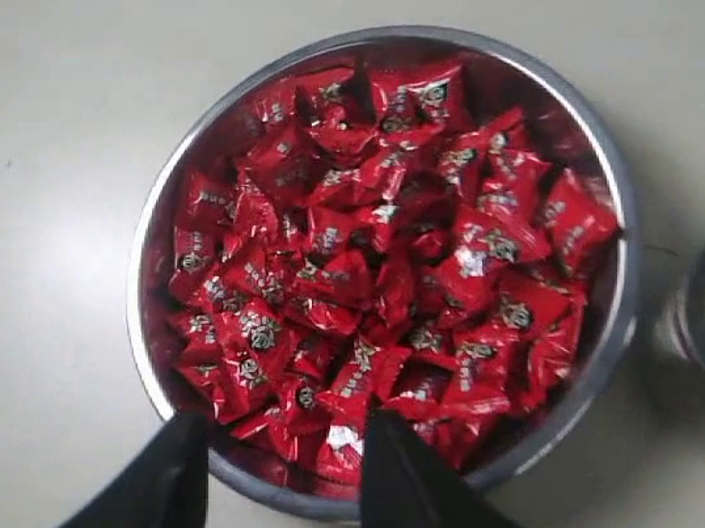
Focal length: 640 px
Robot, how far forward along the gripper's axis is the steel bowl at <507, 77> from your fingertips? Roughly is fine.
21 cm
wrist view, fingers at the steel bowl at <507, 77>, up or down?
Up
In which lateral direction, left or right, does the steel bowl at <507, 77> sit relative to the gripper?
Right
